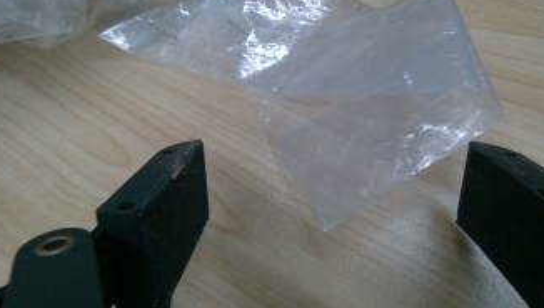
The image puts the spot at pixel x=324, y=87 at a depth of 13.4 cm.
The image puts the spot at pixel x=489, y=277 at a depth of 9.4 cm.
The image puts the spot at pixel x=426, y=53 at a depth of 13.5 cm.
